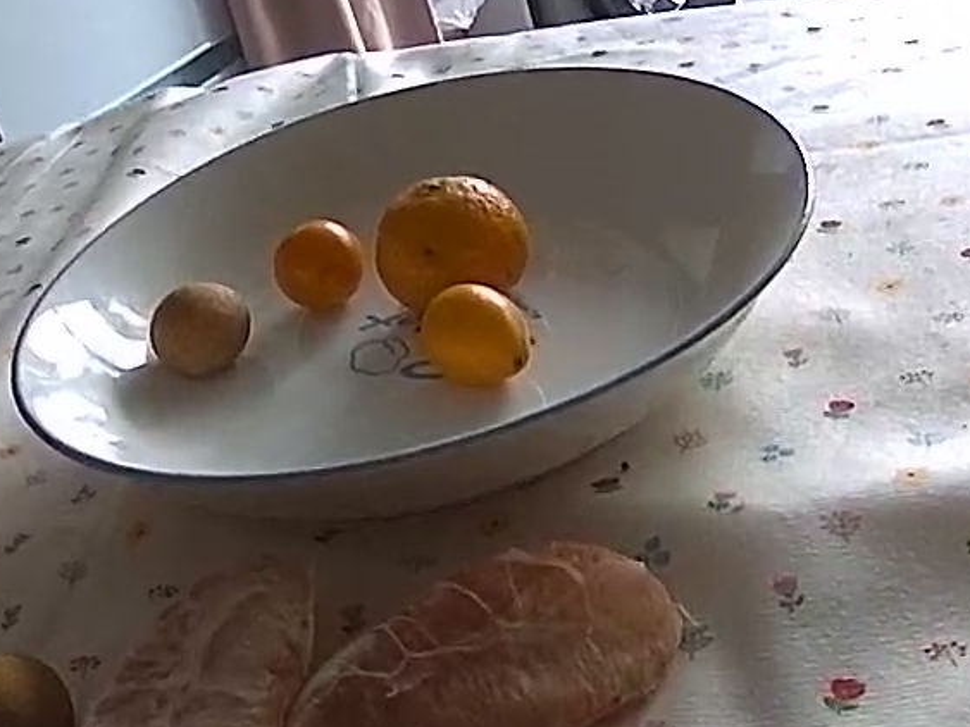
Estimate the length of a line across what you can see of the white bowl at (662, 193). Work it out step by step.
True span ≈ 19.6 cm
Edges: (24, 416), (806, 181)
Span in pixels = √((806 - 24)² + (416 - 181)²) = 817 px
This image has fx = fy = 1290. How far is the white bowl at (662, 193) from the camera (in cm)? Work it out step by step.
Distance from the camera = focal length · true span / span in pixels = 1290 · 19.6 / 817 = 30.9 cm
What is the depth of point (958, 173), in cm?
34.3
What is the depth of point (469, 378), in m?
0.309
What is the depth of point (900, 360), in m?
0.282
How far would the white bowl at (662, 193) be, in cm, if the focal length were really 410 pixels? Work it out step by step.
Distance from the camera = focal length · true span / span in pixels = 410 · 19.6 / 817 = 9.8 cm
